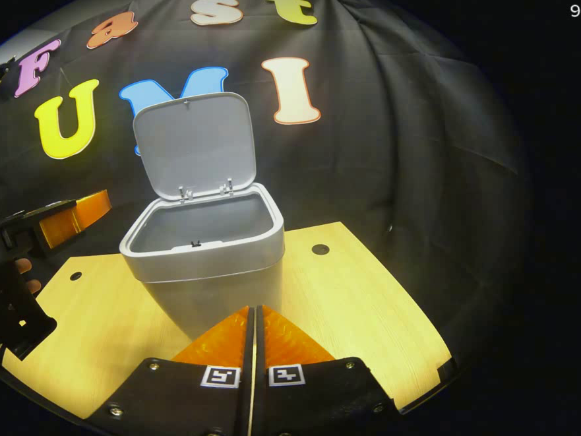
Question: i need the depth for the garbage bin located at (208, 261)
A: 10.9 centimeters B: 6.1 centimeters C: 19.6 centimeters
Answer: C

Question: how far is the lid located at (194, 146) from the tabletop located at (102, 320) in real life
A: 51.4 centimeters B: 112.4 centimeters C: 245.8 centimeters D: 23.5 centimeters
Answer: A

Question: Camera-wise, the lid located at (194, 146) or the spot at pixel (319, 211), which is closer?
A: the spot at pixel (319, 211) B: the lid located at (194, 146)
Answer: B

